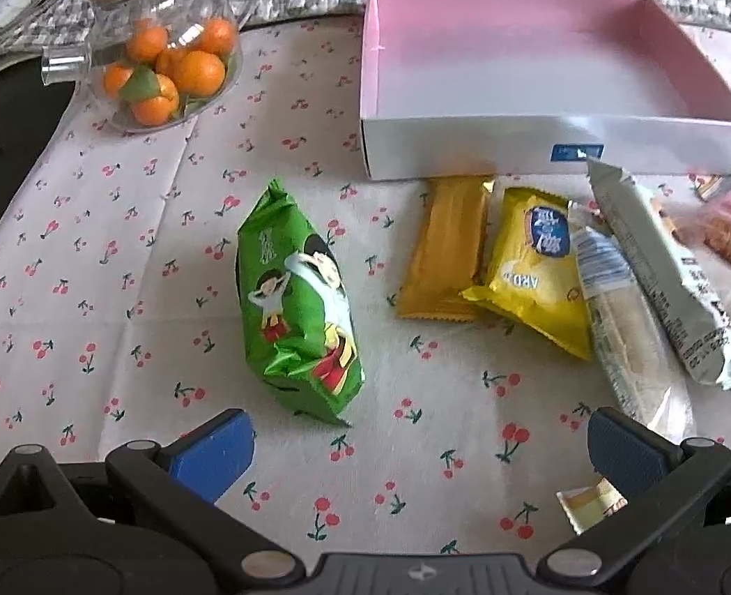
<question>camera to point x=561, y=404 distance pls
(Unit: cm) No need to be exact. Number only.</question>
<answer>22</answer>
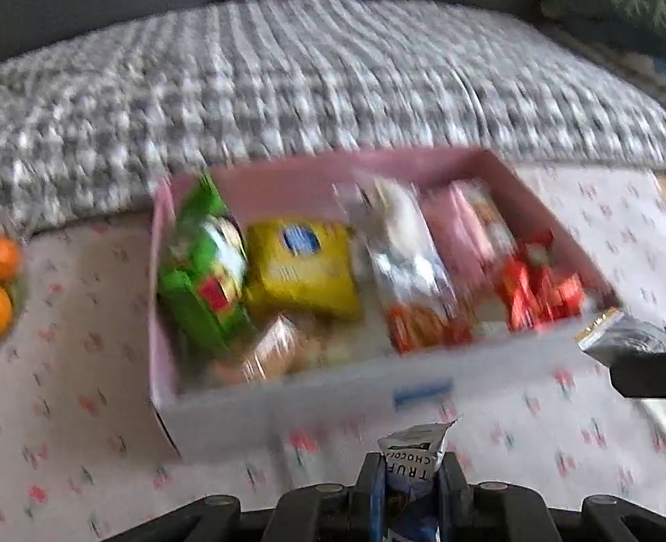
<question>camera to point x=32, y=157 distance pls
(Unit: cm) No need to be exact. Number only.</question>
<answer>36</answer>
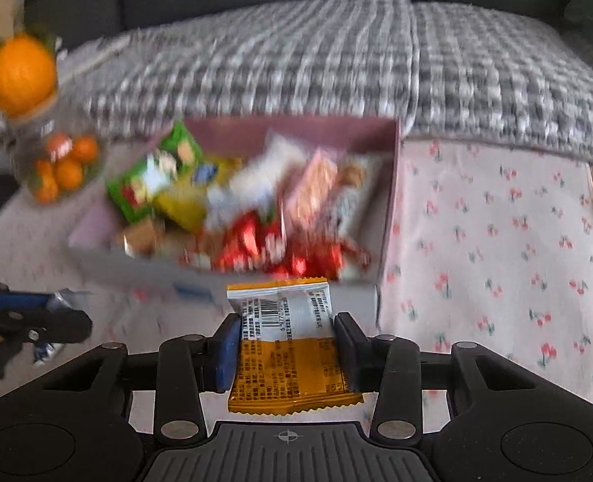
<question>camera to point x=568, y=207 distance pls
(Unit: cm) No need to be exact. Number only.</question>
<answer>27</answer>
